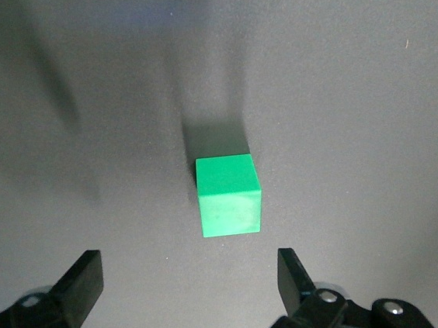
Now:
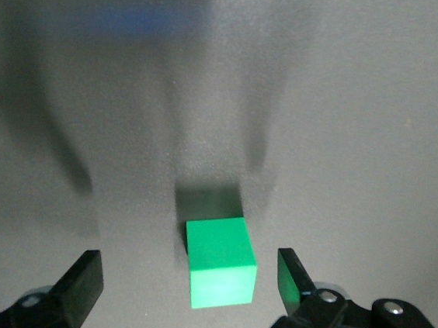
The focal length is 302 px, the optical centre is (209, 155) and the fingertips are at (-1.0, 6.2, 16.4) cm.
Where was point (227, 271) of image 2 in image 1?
[235, 196]
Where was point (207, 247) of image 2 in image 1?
[215, 178]
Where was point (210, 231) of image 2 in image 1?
[218, 165]
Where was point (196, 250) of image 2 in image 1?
[204, 180]
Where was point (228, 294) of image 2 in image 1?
[237, 220]
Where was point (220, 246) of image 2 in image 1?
[228, 176]
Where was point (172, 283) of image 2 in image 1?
[188, 224]
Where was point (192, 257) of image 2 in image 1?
[200, 185]
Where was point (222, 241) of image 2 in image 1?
[229, 172]
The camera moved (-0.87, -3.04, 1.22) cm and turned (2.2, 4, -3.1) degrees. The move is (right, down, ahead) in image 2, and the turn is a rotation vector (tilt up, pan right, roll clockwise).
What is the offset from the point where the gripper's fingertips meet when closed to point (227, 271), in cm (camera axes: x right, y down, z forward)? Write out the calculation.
In image 1: (235, 196)
Lens distortion: small
With the camera's turn undone = (235, 196) rotated by (-2.2, -4, 3.1) degrees = (211, 209)
Parallax in y = 209 - 271 = -62 px
Pixels from centre = 209 - 155 = 54 px
Depth = (focal length × move down - pixels from centre × move ahead) / parallax = (302 × (-3.04) - 54 × 1.22) / (-62) = (-918.08 - 65.88) / (-62) = -983.96 / (-62) = 15.9 cm
Right of the camera = (x - centre x) × depth / focal length = (227 - 209) × 15.9 / 302 = 0.9 cm
Down from the camera = (y - centre y) × depth / focal length = (271 - 155) × 15.9 / 302 = 6.1 cm
From the fingertips = (right, down, depth) - fingertips = (0.9, 6.1, 15.9) - (-1.0, 6.2, 16.4) = (1.9, -0.1, -0.5) cm
Would closing now pinch that exact spot? yes
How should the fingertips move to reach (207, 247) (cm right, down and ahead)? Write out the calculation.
In image 1: (215, 178)
Lens distortion: small
With the camera's turn undone = (215, 178) rotated by (-2.2, -4, 3.1) degrees = (192, 189)
Parallax in y = 189 - 247 = -58 px
Pixels from centre = 189 - 155 = 34 px
Depth = (focal length × move down - pixels from centre × move ahead) / parallax = (302 × (-3.04) - 34 × 1.22) / (-58) = (-918.08 - 41.48) / (-58) = -959.56 / (-58) = 16.5 cm
Right of the camera = (x - centre x) × depth / focal length = (207 - 209) × 16.5 / 302 = -0.1 cm
Down from the camera = (y - centre y) × depth / focal length = (247 - 155) × 16.5 / 302 = 5.0 cm
From the fingertips = (right, down, depth) - fingertips = (-0.1, 5.0, 16.5) - (-1.0, 6.2, 16.4) = (0.9, -1.2, 0.1) cm
Would closing now pinch that exact spot? maybe
